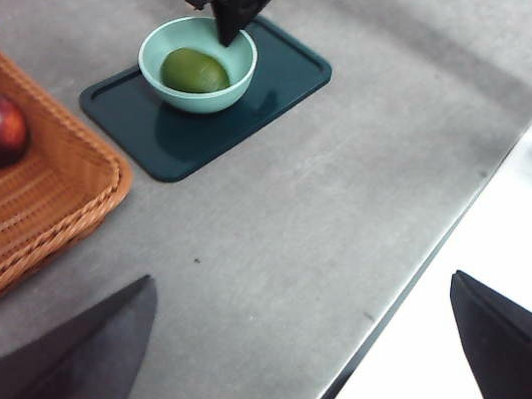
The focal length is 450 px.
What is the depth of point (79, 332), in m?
0.09
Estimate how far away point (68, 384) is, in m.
0.09
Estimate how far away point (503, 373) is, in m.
0.10
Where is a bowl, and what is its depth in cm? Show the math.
Location: (198, 66)
Endpoints: (143, 42), (248, 84)
Span in pixels = sqrt((248 - 143)^2 + (84 - 42)^2) = 113 px
Real span: about 12.2 cm
Distance from the camera = focal length * real span / span in pixels = 450 * 12.2 / 113 = 48.6 cm
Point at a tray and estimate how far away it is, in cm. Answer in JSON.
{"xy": [269, 85], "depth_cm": 55.1}
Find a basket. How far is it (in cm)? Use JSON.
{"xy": [37, 186], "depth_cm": 42.5}
